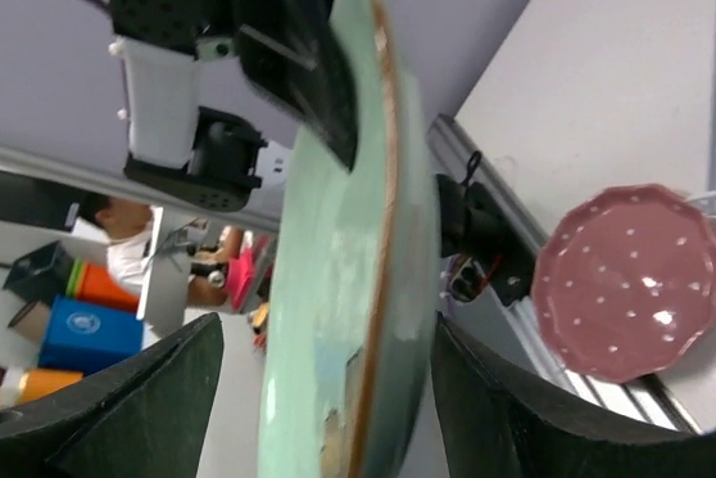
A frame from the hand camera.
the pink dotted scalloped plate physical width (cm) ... 18.8
